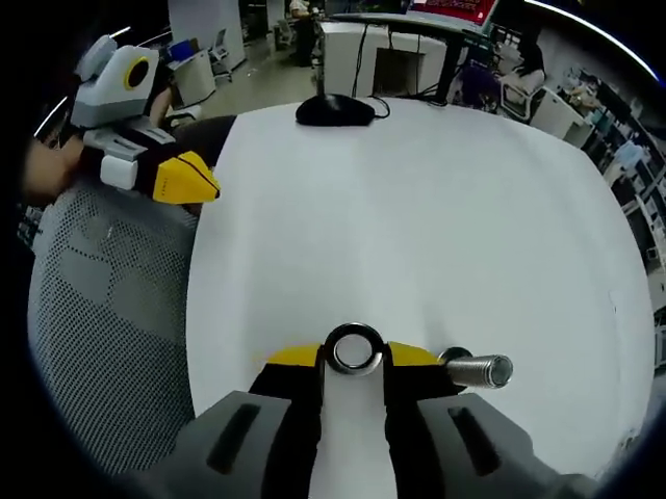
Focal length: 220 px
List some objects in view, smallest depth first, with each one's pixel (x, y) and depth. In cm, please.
- silver metal bolt: [493, 371], 7.9 cm
- black computer mouse: [328, 109], 26.5 cm

